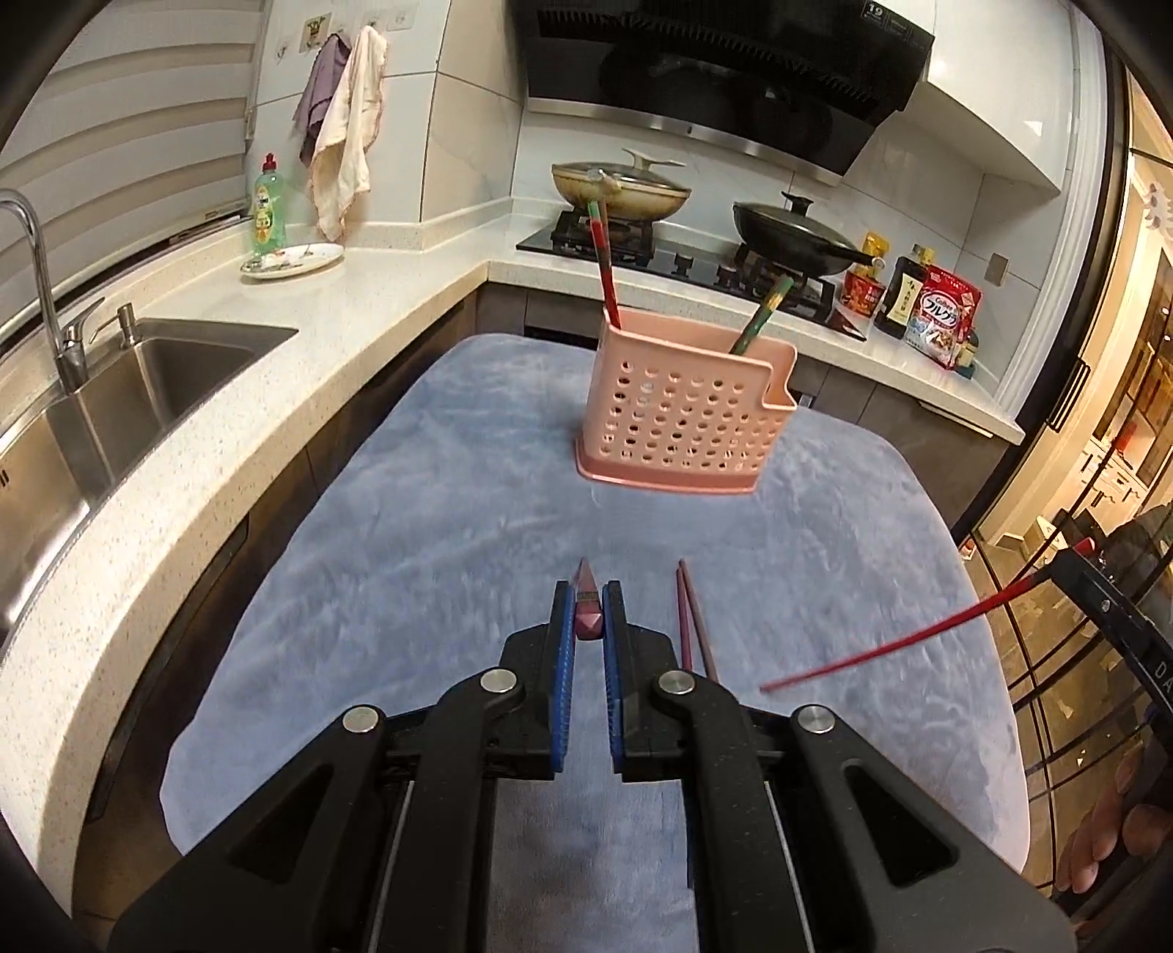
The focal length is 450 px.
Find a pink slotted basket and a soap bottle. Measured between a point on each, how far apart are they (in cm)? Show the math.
Pink slotted basket: at (682, 415), depth ≈ 36.5 cm
Soap bottle: at (270, 187), depth ≈ 59.3 cm
Gap in the image plane ≈ 88.7 cm
Depth gap = 59.3 - 36.5 = 22.8 cm
Distance = √(gap in the image plane² + depth gap²) = √(88.7² + 22.8²) = 91.6 cm
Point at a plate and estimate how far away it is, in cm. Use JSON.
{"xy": [299, 259], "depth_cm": 62.9}
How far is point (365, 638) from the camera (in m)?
0.251
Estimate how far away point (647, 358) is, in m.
0.331
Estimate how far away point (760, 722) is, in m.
0.065
